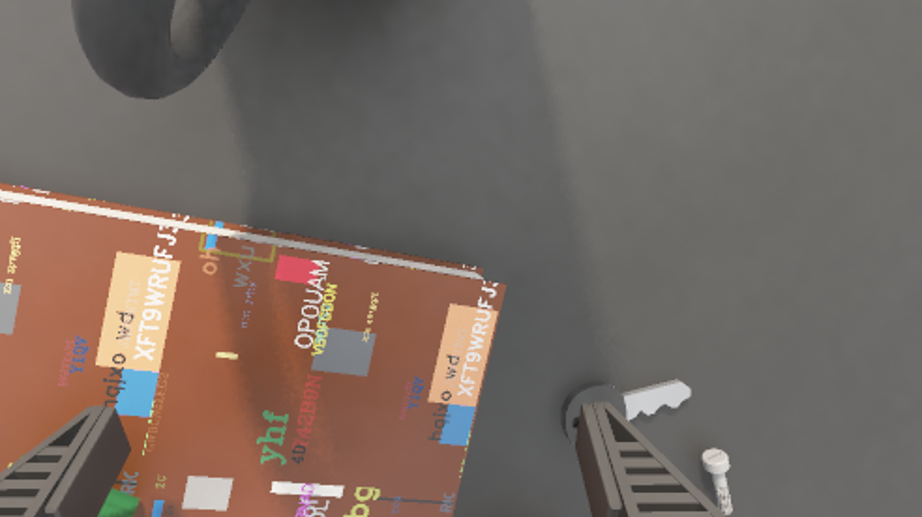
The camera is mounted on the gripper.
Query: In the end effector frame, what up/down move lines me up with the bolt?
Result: 7.7 cm down.
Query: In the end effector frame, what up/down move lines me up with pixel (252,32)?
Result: 5.7 cm up.
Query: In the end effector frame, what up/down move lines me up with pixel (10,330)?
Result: 0.9 cm up.
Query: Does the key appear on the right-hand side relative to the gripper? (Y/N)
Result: Y.
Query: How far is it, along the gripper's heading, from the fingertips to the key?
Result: 5.0 cm.
